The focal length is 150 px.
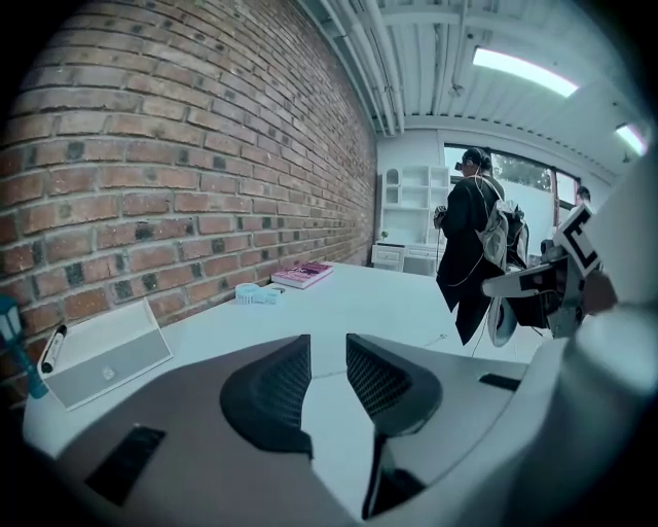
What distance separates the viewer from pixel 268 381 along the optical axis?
6.0 centimetres

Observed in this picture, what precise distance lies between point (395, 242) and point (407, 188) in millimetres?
864

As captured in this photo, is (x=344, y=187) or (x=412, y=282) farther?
(x=344, y=187)

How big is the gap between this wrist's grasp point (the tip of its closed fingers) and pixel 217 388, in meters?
0.085

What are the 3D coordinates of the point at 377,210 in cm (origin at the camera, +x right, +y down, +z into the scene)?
(84.9, -83.4, 245.2)

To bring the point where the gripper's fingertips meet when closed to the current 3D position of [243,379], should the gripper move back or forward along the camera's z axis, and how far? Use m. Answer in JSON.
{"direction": "back", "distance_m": 0.059}

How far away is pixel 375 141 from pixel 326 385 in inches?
120.71

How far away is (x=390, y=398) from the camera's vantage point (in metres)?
0.058

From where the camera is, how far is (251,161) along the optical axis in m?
0.433

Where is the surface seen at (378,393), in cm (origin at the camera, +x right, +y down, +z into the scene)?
(2.8, 7.2, 6.6)

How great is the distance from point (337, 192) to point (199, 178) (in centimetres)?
91.0

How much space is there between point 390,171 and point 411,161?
0.525m

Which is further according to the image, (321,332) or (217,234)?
(217,234)

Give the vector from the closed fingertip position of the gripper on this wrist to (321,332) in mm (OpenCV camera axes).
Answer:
(-20, 104, 207)

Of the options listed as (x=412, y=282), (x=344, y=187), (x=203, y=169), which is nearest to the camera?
(x=203, y=169)

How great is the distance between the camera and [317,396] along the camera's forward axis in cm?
17.6

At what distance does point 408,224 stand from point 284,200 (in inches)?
88.18

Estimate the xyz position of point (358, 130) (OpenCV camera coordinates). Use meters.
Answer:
(0.335, -1.390, 1.352)

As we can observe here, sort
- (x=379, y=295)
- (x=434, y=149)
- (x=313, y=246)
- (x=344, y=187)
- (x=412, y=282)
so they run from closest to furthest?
(x=379, y=295), (x=412, y=282), (x=313, y=246), (x=344, y=187), (x=434, y=149)

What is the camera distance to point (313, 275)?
596 millimetres

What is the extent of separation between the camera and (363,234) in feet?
6.217

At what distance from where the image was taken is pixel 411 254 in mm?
1955

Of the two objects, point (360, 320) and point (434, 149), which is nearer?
point (360, 320)

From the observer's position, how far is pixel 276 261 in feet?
2.016

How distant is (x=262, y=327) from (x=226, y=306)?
159mm

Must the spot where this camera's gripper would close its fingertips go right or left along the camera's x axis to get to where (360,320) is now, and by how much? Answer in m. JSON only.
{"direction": "right", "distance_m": 0.074}

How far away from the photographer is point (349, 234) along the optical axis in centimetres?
140.1
